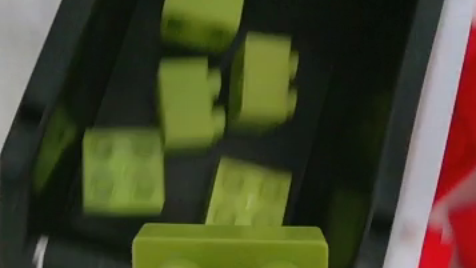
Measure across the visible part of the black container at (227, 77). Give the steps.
Physical size ~ 11.8 cm
Edges: (49, 36), (412, 120)
Size in the image = sqrt((412 - 49)**2 + (120 - 36)**2) = 373 px
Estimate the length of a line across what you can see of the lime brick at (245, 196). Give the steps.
Physical size ~ 3.2 cm
Edges: (212, 189), (286, 205)
Size in the image = sqrt((286 - 212)**2 + (205 - 189)**2) = 76 px
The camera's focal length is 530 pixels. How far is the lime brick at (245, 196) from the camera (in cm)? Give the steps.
Distance from the camera = focal length * physical size / size in the image = 530 * 3.2 / 76 = 22.3 cm
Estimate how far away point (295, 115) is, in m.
0.24
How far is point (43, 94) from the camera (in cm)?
15.4
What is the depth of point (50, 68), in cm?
15.5
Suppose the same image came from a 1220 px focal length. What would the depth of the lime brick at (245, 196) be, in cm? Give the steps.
Distance from the camera = focal length * physical size / size in the image = 1220 * 3.2 / 76 = 51.4 cm
